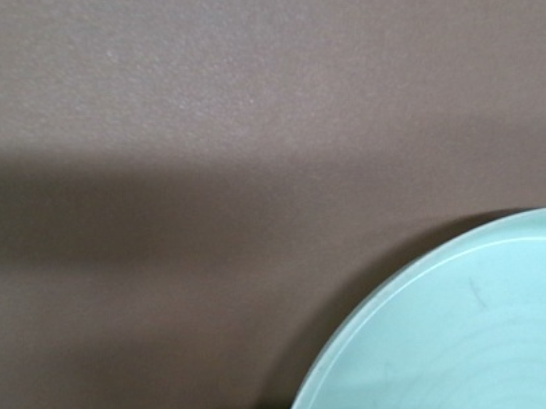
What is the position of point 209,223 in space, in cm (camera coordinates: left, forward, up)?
(1.7, 14.3, -0.5)

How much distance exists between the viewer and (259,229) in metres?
0.146

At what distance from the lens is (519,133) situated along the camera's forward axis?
16.0 centimetres

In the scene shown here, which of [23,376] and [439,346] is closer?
[23,376]

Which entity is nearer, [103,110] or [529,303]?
[103,110]

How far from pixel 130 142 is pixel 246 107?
31mm

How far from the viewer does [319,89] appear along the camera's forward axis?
145 mm

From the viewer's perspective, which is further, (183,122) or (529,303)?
(529,303)

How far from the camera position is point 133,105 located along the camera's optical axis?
5.35 inches

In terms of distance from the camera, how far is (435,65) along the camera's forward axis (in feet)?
0.497

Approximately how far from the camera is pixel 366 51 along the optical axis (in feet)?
0.482

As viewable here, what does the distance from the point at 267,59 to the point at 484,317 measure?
103mm

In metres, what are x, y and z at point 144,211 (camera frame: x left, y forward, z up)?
(0.034, 0.139, -0.002)

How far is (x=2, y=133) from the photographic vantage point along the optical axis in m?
0.130

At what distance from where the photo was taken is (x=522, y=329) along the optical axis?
0.164 meters

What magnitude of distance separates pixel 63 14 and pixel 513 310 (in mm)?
154

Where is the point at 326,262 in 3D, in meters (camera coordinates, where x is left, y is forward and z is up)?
(-0.016, 0.151, -0.017)

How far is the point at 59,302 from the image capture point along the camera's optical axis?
137 millimetres

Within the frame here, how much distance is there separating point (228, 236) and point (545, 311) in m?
0.108

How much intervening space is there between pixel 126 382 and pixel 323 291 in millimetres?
61

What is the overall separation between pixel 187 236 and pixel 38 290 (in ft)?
0.132
